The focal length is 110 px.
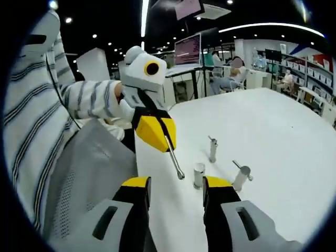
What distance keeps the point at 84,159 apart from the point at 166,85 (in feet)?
6.557

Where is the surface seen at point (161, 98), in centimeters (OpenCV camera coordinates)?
(-2.3, -5.6, 20.2)

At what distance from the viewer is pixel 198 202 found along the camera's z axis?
172 millimetres

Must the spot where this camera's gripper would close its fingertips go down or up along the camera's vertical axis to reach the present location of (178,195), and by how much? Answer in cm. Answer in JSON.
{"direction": "down", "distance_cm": 7.1}

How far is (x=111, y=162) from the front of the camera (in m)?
0.230

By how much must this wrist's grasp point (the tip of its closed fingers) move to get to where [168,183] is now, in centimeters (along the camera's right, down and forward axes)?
(-1.4, 5.7, 9.5)

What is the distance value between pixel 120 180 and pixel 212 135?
0.288 m

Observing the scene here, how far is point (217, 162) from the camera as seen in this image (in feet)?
0.800

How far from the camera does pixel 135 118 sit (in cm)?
13.9

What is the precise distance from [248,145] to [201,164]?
0.618 feet

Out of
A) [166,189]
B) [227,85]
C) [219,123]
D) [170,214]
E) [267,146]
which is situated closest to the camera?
[170,214]

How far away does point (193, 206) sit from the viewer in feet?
0.544

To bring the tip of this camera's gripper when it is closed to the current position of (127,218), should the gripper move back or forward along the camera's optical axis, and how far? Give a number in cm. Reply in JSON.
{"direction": "back", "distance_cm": 8.1}

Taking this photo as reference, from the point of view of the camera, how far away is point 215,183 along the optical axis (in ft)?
0.287

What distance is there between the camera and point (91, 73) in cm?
298.6

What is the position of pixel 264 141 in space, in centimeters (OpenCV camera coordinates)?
(28.4, 3.9, 25.8)

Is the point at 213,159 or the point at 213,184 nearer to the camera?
the point at 213,184

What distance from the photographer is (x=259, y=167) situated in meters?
0.195

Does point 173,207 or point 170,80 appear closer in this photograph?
point 173,207

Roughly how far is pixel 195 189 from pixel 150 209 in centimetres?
9.8

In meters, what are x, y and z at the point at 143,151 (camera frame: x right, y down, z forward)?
(-0.086, 0.070, 0.319)

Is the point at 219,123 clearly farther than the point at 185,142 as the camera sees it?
Yes

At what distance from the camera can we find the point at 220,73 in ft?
7.693

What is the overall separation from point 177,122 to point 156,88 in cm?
24.3

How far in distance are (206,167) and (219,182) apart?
16.1 centimetres

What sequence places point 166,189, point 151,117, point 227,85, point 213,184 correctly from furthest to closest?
point 227,85, point 166,189, point 151,117, point 213,184

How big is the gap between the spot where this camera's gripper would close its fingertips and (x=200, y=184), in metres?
0.096
